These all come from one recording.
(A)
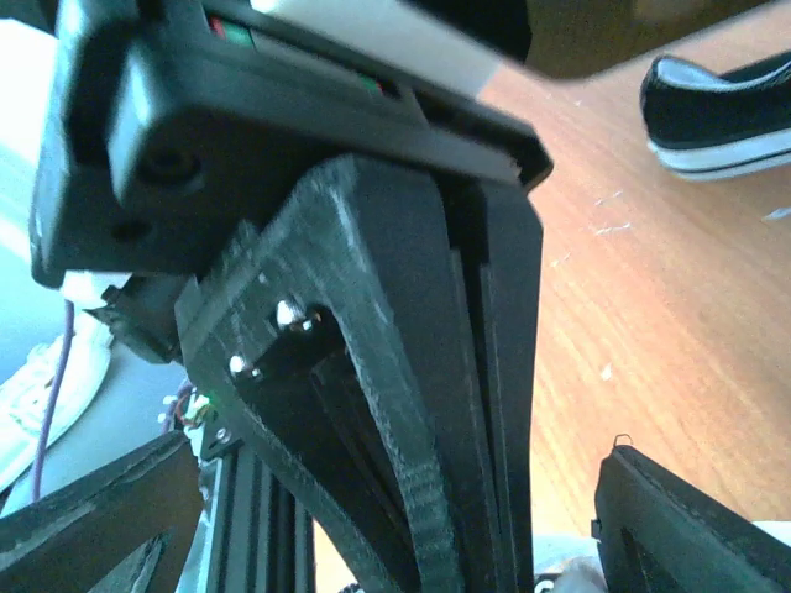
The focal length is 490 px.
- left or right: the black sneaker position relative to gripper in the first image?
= right
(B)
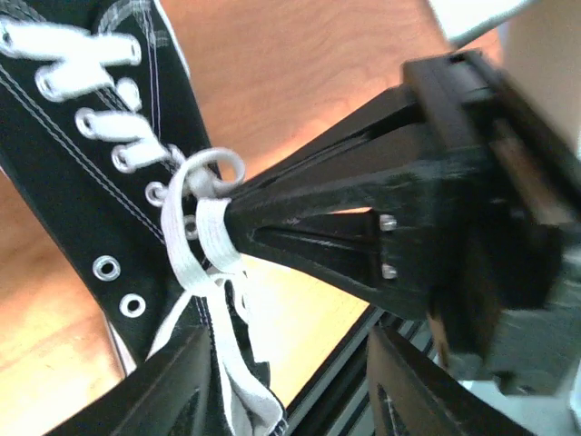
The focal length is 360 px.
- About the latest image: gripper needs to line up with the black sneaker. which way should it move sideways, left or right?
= left
